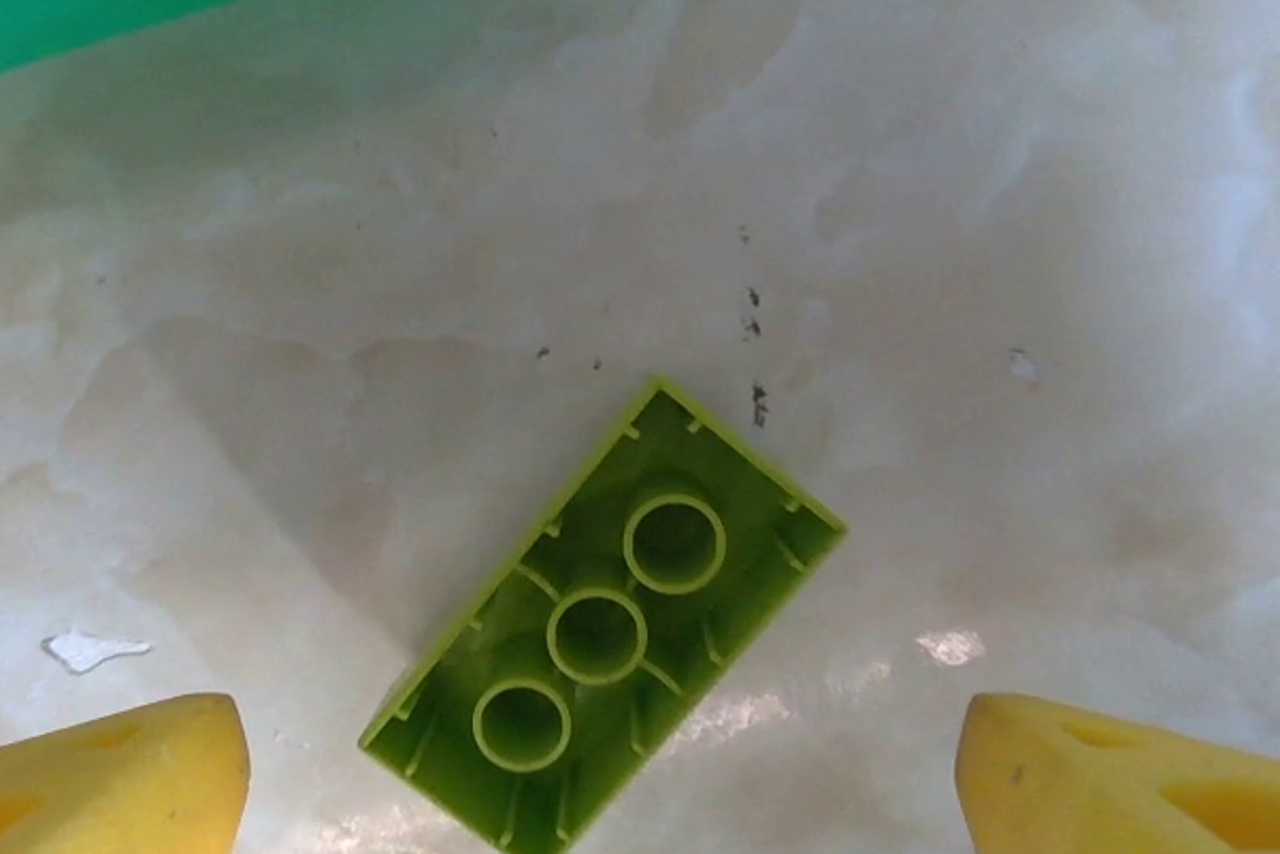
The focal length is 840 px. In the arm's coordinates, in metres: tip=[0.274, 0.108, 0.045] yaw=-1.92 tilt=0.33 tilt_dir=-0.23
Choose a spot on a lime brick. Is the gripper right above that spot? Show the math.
Lime brick: pixel (612, 627)
Where the gripper would land: (608, 676)
Offset right in the image ≈ 0.000 m
Offset up in the image ≈ 0.005 m
Image right, in the arm's axes = (cos(yaw), sin(yaw)) = (cos(-1.92), sin(-1.92)) = (-0.342, -0.940)
Image up, in the arm's axes = (-sin(yaw), cos(yaw)) = (0.940, -0.342)
Move = offset right * image right + offset up * image up = 0.000 * (-0.342, -0.940) + 0.005 * (0.940, -0.342) = (0.005, -0.002) m
New position = tip + move = (0.274, 0.108) + (0.005, -0.002) = (0.279, 0.106) m
Length of the move = sqrt(0.005^2 + (-0.002)^2) = 0.005 m
Lined up (within 0.02 m)? 0.005 < 0.02, so yes
